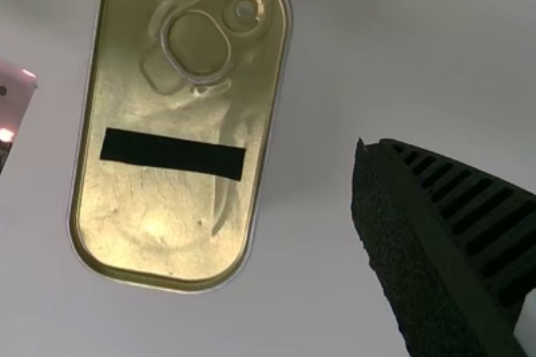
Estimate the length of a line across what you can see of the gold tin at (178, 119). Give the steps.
Real span ≈ 7.1 cm
Endpoints: (86, 103), (267, 136)
Span in the image = sqrt((267 - 86)^2 + (136 - 103)^2) = 184 px
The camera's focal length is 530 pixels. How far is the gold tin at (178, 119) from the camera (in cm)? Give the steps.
Distance = focal length * real span / span in the image = 530 * 7.1 / 184 = 20.5 cm
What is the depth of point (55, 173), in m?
0.209
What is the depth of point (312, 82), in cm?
20.5
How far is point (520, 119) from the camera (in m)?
0.207
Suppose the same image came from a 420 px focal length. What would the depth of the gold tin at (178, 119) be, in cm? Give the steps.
Distance = focal length * real span / span in the image = 420 * 7.1 / 184 = 16.2 cm
